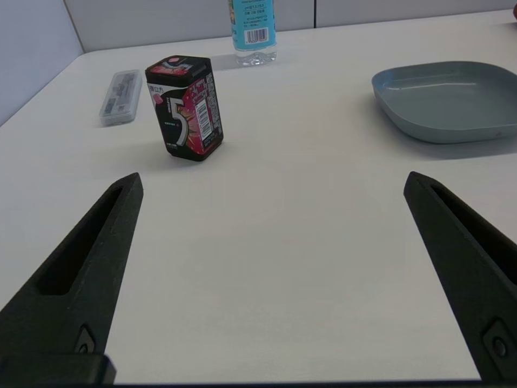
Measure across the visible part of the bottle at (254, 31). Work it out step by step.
Real size: about 5.6 cm
Endpoints: (232, 33), (275, 30)
Apparent size = sqrt((275 - 232)^2 + (33 - 30)^2) = 43 px
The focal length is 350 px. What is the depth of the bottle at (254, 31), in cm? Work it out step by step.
Depth = focal length * real size / apparent size = 350 * 5.6 / 43 = 45.6 cm
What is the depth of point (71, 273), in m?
0.083
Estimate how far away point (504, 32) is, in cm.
48.7
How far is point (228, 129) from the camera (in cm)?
35.4
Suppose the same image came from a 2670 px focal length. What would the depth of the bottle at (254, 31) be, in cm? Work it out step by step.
Depth = focal length * real size / apparent size = 2670 * 5.6 / 43 = 347.7 cm
